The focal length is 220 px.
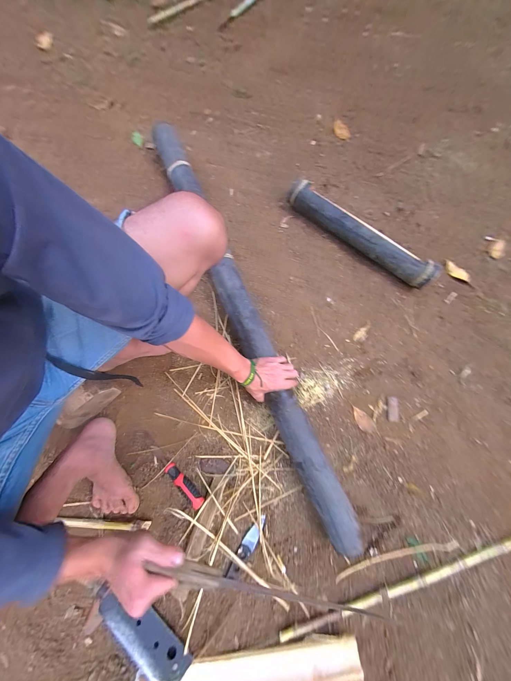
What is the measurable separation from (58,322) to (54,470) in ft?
1.028

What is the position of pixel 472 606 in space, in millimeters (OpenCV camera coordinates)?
(508, 623, 515)

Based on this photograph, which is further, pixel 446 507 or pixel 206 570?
pixel 446 507

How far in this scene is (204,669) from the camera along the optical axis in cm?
43.5

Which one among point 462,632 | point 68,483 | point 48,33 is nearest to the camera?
point 68,483

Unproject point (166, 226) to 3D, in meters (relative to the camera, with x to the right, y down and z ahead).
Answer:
(-0.129, -0.166, 0.319)

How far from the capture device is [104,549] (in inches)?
12.45

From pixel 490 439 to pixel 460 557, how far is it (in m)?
0.300

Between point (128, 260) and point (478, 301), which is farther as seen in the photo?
point (478, 301)

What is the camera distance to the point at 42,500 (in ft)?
1.331

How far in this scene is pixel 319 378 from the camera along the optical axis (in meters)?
0.636

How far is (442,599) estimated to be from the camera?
0.513 metres

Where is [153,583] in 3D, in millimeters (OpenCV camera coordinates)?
(-141, 335, 303)

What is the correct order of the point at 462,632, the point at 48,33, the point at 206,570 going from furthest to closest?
the point at 48,33 → the point at 462,632 → the point at 206,570

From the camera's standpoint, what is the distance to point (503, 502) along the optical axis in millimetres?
565

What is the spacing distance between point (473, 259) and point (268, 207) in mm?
692

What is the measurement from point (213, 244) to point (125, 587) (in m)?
0.496

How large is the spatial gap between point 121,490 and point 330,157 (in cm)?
120.4

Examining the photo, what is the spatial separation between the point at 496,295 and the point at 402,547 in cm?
77.5

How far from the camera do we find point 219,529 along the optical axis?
1.701 ft

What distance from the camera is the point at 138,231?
0.320 meters

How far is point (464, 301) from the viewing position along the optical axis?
2.253ft

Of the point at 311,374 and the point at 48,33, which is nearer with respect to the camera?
the point at 311,374
